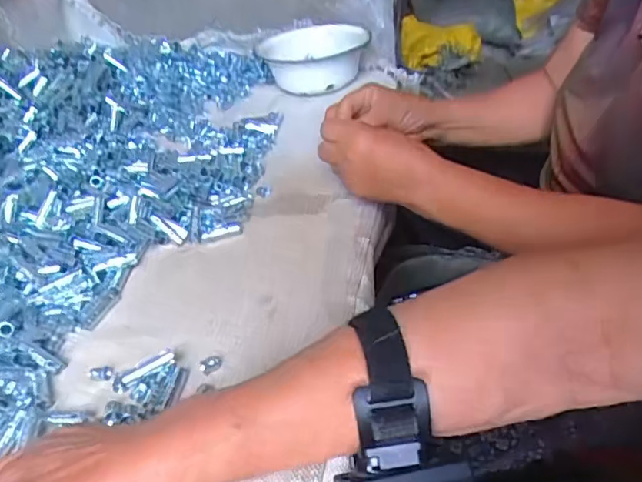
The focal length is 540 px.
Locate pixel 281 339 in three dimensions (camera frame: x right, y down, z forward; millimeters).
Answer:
(-31, 77, 424)

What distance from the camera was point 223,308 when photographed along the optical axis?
46.3cm

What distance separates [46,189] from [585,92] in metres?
0.579

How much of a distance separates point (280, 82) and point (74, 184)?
346 mm

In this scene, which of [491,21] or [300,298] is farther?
[491,21]

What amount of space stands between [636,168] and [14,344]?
1.835 feet

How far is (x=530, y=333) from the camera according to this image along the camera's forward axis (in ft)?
0.839

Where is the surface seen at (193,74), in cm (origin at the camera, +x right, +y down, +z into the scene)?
(-20.2, -26.3, 86.3)

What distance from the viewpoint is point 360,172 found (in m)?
0.510

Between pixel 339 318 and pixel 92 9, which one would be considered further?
pixel 92 9

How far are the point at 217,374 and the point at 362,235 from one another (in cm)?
19.4

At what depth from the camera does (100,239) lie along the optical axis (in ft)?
1.740

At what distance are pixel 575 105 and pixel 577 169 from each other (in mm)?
66

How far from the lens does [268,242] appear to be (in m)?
0.536

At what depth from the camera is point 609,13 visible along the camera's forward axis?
0.554 metres

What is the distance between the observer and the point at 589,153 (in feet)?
1.797

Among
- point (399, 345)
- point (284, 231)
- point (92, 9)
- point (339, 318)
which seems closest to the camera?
point (399, 345)

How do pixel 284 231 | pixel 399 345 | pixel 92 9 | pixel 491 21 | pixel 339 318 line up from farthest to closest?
pixel 491 21, pixel 92 9, pixel 284 231, pixel 339 318, pixel 399 345

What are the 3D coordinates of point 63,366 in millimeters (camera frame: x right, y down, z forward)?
(-205, 99, 432)

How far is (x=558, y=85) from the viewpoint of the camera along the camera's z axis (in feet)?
2.193

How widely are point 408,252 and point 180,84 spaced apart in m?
0.441

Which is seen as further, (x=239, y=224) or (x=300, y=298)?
(x=239, y=224)

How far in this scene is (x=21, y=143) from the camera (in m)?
0.690
